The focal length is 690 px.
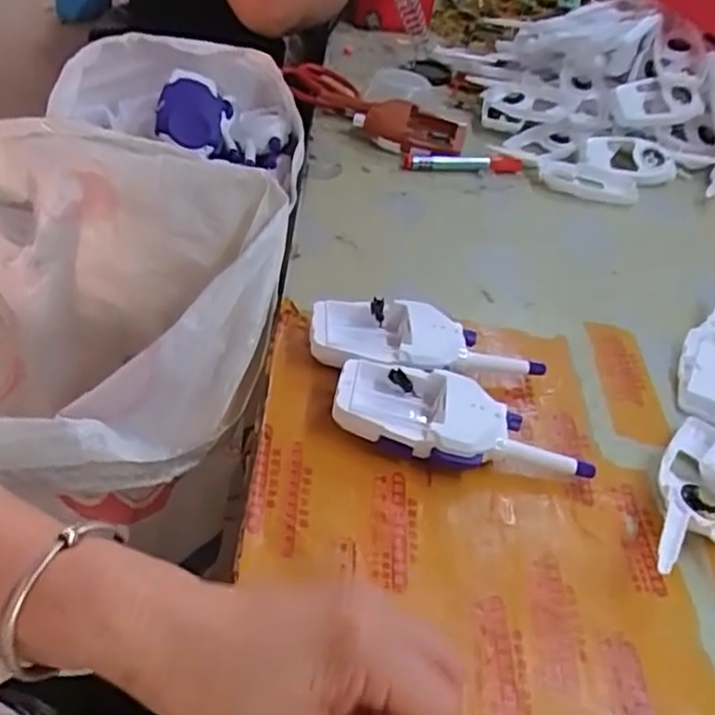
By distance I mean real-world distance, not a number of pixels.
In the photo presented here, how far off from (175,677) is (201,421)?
0.268m

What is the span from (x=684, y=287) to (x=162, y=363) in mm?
516

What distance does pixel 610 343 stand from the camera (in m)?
0.556

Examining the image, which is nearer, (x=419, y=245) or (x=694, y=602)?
(x=694, y=602)

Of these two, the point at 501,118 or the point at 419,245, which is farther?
the point at 501,118

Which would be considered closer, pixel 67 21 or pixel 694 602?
pixel 694 602

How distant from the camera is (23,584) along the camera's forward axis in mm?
266

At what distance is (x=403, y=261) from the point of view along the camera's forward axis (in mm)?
695

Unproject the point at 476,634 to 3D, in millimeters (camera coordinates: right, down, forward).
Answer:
(61, 143, 357)

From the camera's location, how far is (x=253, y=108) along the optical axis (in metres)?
0.777

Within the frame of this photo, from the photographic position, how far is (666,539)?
377 mm

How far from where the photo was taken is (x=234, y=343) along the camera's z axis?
0.503 meters

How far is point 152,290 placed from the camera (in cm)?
58.9

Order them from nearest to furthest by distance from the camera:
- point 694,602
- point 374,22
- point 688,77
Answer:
point 694,602 < point 688,77 < point 374,22

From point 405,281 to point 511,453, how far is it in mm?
291

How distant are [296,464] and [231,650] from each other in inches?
7.32

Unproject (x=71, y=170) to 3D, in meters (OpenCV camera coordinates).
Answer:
(-0.231, -0.151, 0.558)

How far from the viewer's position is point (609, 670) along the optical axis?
356 millimetres

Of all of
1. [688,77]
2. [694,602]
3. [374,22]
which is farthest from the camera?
[374,22]

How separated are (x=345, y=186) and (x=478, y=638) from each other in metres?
0.499

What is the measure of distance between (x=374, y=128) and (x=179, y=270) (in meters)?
0.317

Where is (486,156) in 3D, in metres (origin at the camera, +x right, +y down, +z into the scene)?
(0.142, -0.221, 0.759)

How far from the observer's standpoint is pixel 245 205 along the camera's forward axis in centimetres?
54.3
